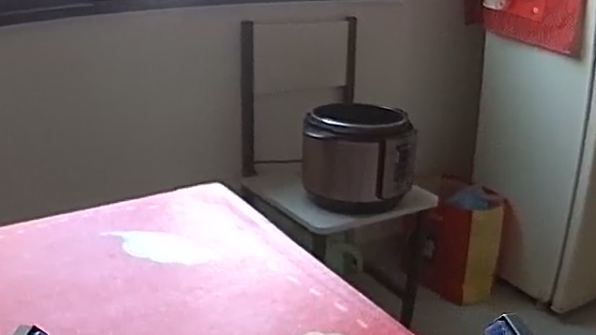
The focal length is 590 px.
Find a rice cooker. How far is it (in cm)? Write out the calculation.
Location: (356, 148)
Opposite edges: (302, 156), (413, 160)
Apparent size = sqrt((413 - 302)**2 + (160 - 156)**2) = 111 px
Physical size ~ 26.4 cm
Distance = focal length * physical size / apparent size = 590 * 26.4 / 111 = 140.3 cm
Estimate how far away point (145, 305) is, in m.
0.517
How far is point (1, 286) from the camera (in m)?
0.541
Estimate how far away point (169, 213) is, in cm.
69.6
